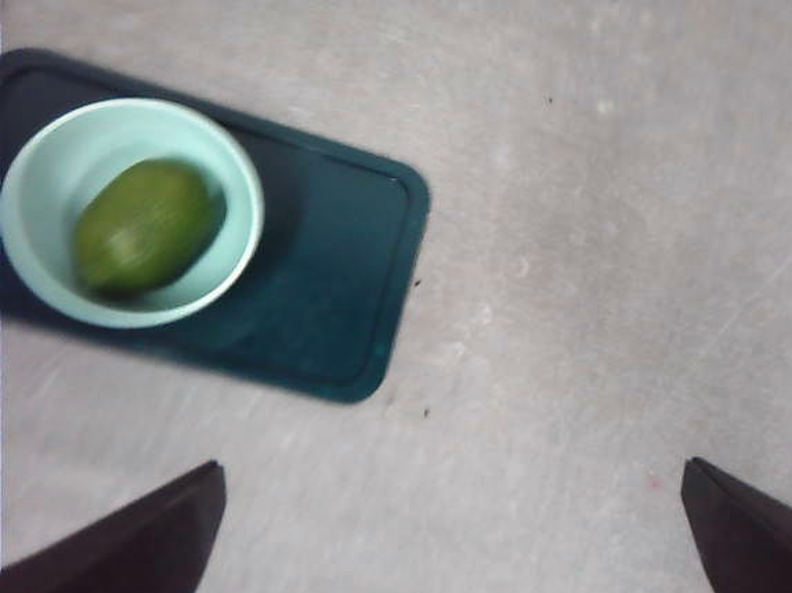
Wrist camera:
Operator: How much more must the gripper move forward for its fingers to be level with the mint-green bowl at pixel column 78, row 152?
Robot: Still 245 mm.
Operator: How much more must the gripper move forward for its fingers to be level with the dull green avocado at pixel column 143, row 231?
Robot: Still 216 mm.
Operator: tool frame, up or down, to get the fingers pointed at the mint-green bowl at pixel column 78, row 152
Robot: Move up.
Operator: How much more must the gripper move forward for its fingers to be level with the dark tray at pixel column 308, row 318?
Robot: Still 257 mm.
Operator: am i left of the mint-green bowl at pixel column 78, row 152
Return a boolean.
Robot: False
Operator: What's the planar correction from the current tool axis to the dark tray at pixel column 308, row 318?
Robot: It's 90 mm to the left and 60 mm down in the gripper's frame.
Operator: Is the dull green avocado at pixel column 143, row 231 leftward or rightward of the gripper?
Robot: That's left.
